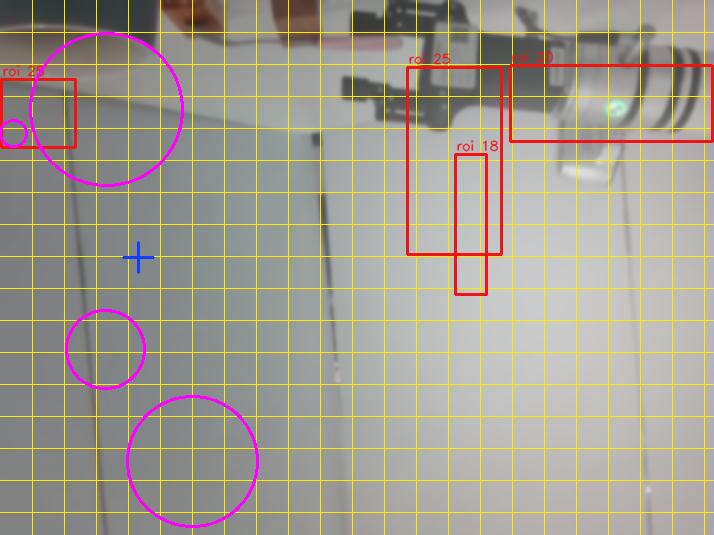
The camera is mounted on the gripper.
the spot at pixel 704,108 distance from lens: 0.419 m
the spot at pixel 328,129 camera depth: 0.976 m
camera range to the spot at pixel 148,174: 0.752 m
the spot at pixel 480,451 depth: 0.885 m
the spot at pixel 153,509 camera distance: 0.722 m
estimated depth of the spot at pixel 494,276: 0.864 m
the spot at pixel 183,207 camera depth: 0.790 m
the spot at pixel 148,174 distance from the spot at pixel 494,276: 0.438 m
